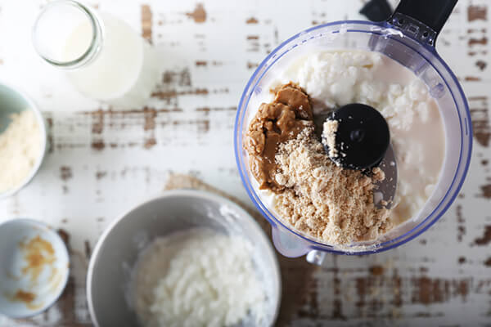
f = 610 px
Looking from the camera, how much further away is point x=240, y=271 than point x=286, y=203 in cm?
Point x=240, y=271 sits 13.7cm further back.
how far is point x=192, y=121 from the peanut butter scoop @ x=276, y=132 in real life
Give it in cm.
My estimate is 17.0cm.
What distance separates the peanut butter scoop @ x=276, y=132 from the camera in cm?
Maybe 44.2cm.
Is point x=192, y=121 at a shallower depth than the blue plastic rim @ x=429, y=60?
no
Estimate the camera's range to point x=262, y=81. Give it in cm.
It's roughly 48.4cm from the lens.
